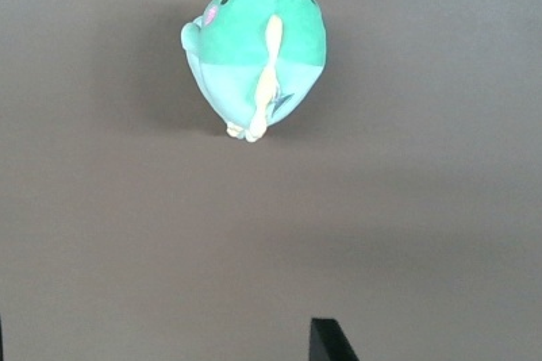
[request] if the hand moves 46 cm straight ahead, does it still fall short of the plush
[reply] No.
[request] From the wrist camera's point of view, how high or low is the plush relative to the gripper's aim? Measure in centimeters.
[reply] up: 10.4
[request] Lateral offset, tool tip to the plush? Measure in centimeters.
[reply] right: 5.8
